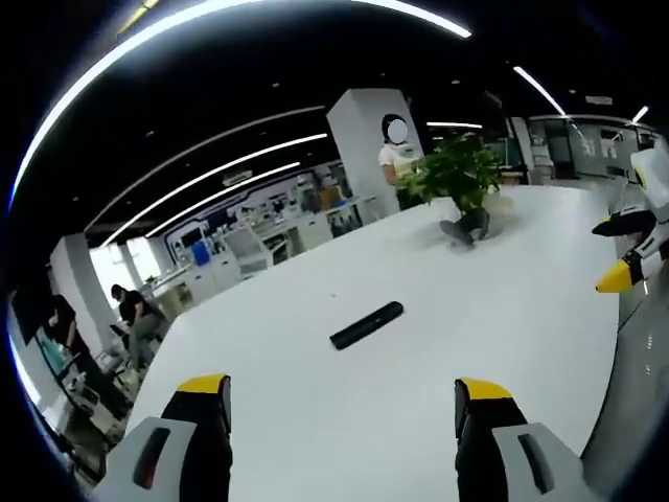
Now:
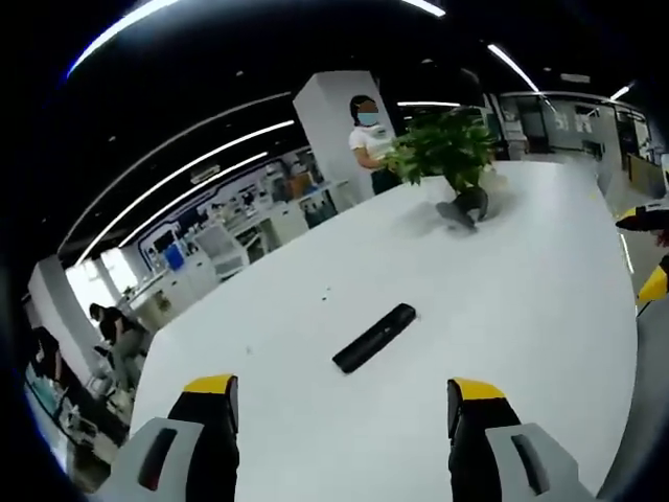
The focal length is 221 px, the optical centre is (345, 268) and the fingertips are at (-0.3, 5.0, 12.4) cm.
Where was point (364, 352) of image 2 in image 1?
[356, 335]
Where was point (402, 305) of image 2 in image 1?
[394, 303]
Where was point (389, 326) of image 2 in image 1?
[379, 318]
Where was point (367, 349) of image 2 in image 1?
[359, 333]
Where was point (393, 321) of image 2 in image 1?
[383, 314]
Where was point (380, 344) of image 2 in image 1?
[370, 330]
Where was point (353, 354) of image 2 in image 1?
[347, 336]
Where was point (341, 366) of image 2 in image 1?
[335, 343]
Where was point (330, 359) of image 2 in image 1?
[328, 338]
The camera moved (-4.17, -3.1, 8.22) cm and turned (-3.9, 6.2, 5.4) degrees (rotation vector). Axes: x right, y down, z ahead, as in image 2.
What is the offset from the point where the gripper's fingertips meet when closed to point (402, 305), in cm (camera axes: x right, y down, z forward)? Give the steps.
Same point in image 1: (394, 303)
Lens distortion: small
With the camera's turn undone = (394, 303) rotated by (3.9, -6.2, -5.4) degrees = (371, 284)
Shift in x = 371 - 402 = -31 px
Pixels from centre = 371 - 345 = 26 px
Depth = (focal length × move right - pixels from centre × move ahead) / shift = (221 × (-4.17) - 26 × 8.22) / (-31) = (-921.57 - 213.72) / (-31) = -1135.29 / (-31) = 36.6 cm
Right of the camera ≈ 9.7 cm
Down from the camera ≈ 6.4 cm
From the fingertips = (right, down, depth) - fingertips = (9.7, 6.4, 36.6) - (-0.3, 5.0, 12.4) = (10.0, 1.4, 24.2) cm
Between the fingers? no
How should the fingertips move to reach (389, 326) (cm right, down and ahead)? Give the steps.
Same point in image 1: (379, 318)
Lens distortion: small
With the camera's turn undone = (379, 318) rotated by (3.9, -6.2, -5.4) degrees = (358, 300)
Shift in x = 358 - 389 = -31 px
Pixels from centre = 358 - 345 = 13 px
Depth = (focal length × move right - pixels from centre × move ahead) / shift = (221 × (-4.17) - 13 × 8.22) / (-31) = (-921.57 - 106.86) / (-31) = -1028.43 / (-31) = 33.2 cm
Right of the camera ≈ 6.8 cm
Down from the camera ≈ 9.0 cm
From the fingertips = (right, down, depth) - fingertips = (6.8, 9.0, 33.2) - (-0.3, 5.0, 12.4) = (7.1, 4.0, 20.8) cm
Between the fingers? no
